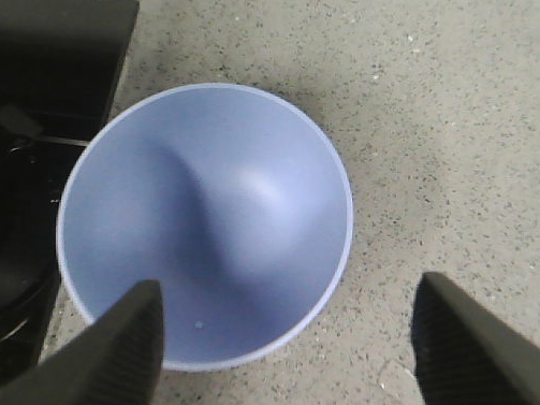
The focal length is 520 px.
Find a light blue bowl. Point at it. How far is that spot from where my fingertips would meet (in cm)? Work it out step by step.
Where the fingertips would meet: at (295, 314), depth ≈ 11.7 cm
Light blue bowl: at (210, 192), depth ≈ 33.5 cm
Forward = object depth − fingertip depth = 33.5 − 11.7 = 21.8 cm
Right of the fingertips ≈ -5.3 cm
Down from the fingertips ≈ -1.8 cm
Straight-line distance = √(forward² + right² + down²) = √(21.8² + (-5.3)² + (-1.8)²) = 22.5 cm
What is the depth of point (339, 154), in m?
0.36
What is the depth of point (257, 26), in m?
0.40
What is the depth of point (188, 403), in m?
0.30
